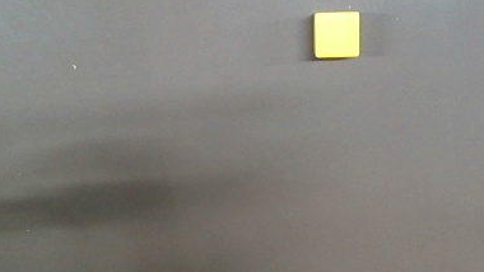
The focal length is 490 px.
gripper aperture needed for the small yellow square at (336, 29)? 0.053 meters
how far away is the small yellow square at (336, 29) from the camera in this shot 0.576 meters
